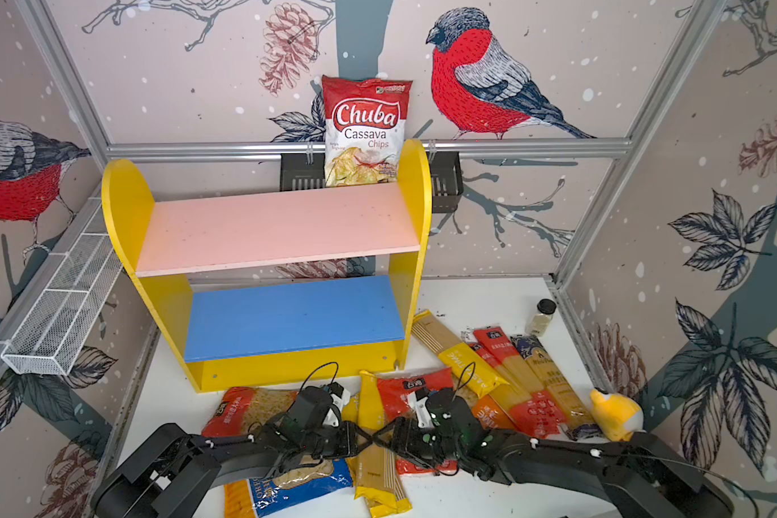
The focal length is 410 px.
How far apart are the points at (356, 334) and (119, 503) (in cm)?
56.7
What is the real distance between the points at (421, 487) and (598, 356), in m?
0.634
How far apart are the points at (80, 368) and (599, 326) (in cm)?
127.3
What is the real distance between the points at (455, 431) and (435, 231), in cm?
65.2
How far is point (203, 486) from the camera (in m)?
0.459
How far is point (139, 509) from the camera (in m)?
0.442
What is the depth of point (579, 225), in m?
1.128
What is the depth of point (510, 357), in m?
1.015
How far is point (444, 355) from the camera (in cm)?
100.0
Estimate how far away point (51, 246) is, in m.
0.798
